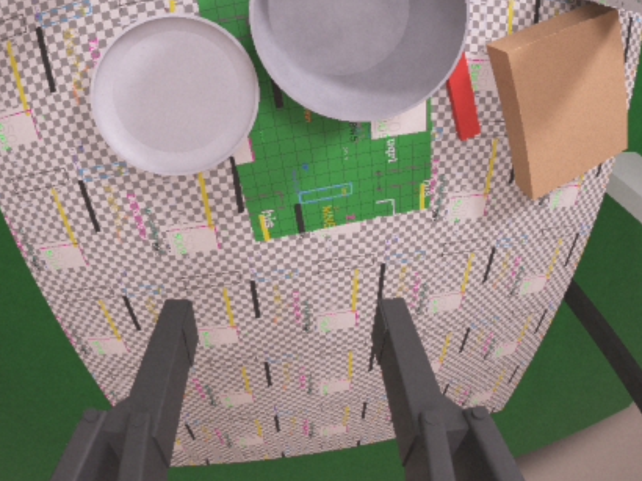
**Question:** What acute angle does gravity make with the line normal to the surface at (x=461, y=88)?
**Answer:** 1°.

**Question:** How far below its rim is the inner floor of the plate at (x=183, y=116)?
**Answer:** 1.9 cm.

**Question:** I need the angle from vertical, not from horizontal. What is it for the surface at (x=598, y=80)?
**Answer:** 90°.

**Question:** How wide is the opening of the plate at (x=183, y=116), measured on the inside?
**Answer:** 18.0 cm.

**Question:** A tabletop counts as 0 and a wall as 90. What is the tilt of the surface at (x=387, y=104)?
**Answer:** 87°.

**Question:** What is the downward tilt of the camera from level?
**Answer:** 52°.

